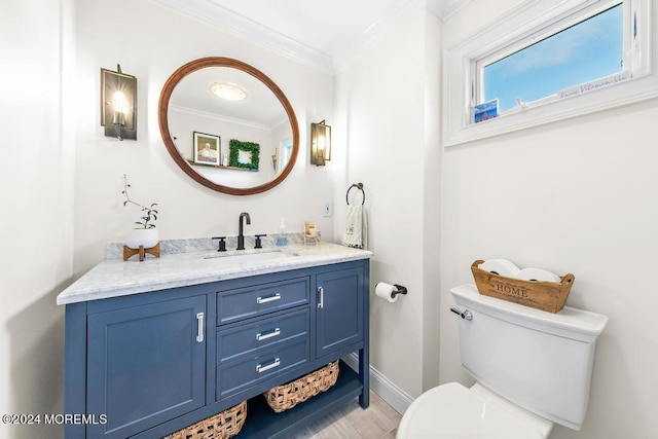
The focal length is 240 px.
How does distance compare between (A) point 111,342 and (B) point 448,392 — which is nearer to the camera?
(A) point 111,342

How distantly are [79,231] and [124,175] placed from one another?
1.17ft

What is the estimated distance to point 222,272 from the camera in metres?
1.04

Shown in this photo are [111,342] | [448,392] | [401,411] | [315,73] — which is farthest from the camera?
[315,73]

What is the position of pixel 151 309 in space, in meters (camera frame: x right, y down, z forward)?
(-0.67, 0.34, 0.92)

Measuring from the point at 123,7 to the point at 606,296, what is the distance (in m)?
2.71

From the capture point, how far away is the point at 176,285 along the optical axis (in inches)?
37.7

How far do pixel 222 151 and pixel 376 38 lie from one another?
4.37 feet

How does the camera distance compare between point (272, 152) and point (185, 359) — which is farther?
point (272, 152)

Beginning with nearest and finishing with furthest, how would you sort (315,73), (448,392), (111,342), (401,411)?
(111,342), (448,392), (401,411), (315,73)

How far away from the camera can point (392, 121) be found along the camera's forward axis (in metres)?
1.62

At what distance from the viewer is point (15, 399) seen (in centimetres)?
78

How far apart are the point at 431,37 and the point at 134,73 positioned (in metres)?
1.74

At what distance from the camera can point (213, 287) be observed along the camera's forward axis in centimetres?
103

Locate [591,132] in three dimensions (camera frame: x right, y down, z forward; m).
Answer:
(1.08, -0.36, 1.00)

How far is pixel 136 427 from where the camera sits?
902 millimetres

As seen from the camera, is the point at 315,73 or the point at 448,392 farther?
the point at 315,73

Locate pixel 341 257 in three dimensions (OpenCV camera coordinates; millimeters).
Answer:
(74, 220, 1406)

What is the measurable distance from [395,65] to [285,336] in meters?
1.78

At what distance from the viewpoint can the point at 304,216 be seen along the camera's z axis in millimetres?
1995

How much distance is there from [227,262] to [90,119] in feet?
3.42

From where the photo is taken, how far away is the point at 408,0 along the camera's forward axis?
145 centimetres

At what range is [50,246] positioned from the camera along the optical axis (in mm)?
1011
